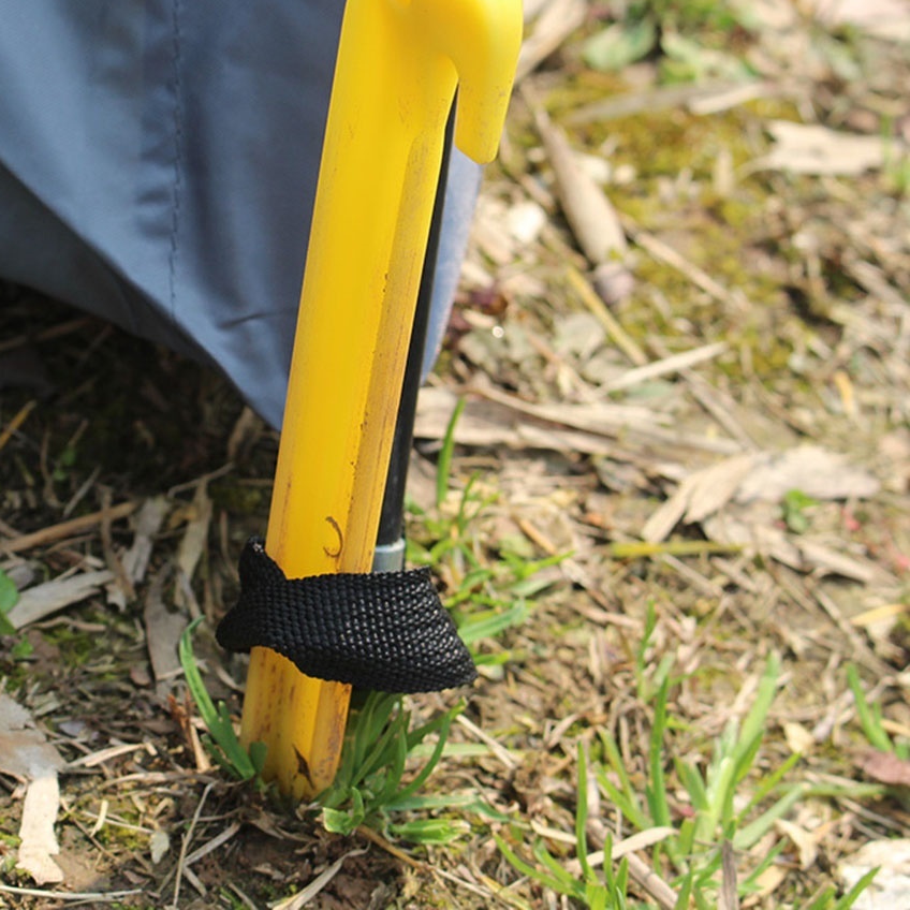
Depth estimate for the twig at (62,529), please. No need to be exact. The z-distance from the camera to the twig at (62,529) is 0.50 meters.
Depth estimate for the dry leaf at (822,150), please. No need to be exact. The z-distance from the camera to the dry leaf at (822,150) is 0.67 meters.
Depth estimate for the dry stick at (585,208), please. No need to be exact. The z-distance from the camera to the dry stick at (585,208) is 0.63 meters.
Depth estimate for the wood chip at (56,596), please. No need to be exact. The z-distance from the camera to the wood chip at (56,596) is 0.48 meters.
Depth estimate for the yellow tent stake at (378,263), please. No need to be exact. The z-distance from the camera to the yellow tent stake at (378,263) is 0.39 meters.
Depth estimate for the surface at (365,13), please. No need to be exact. The z-distance from the camera to the surface at (365,13) is 0.38 meters.
